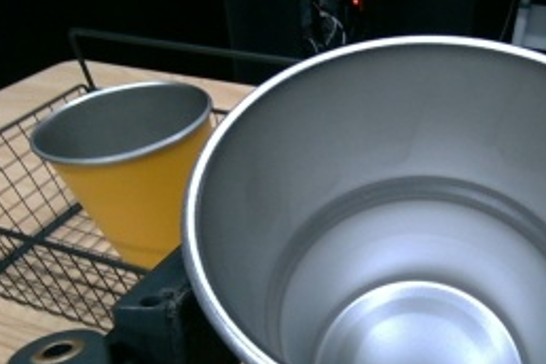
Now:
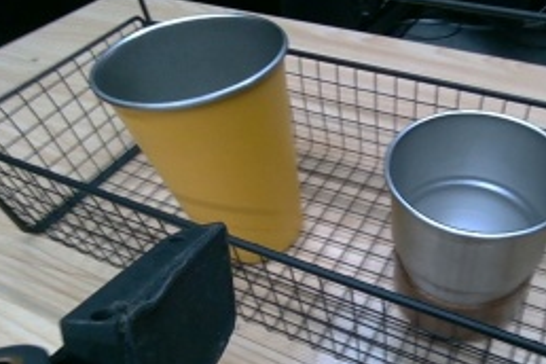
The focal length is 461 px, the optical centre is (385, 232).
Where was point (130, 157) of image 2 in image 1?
[72, 213]
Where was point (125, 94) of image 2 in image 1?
[64, 152]
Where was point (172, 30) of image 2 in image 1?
[111, 97]
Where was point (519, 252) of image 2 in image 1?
hidden
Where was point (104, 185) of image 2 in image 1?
[48, 238]
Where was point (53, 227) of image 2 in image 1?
out of view
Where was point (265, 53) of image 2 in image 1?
[192, 114]
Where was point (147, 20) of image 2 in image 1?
[90, 87]
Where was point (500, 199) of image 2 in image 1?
hidden
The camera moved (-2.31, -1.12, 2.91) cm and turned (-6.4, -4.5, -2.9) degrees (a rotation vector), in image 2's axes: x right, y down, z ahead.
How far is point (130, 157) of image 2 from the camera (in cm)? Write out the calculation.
Match in image 1: (72, 213)
Lens distortion: small
Without the rotation = (72, 213) rotated by (6.4, 4.5, 2.9) degrees = (121, 149)
Shift in x = 121 − 130 = -9 px, too small to triangulate
Depth by eye ≈ 33.3 cm
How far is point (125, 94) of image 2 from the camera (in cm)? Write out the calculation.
Match in image 1: (64, 152)
Lens distortion: small
Without the rotation = (64, 152) rotated by (6.4, 4.5, 2.9) degrees = (113, 88)
Shift in x = 113 − 125 = -12 px
Pixels from centre = 113 − 385 = -272 px
Depth = (focal length × move right − pixels from centre × move ahead) / shift = (461 × (-2.31) − (-272) × 2.91) / (-12) = (-1064.91 − (-791.52)) / (-12) = -273.39 / (-12) = 22.8 cm
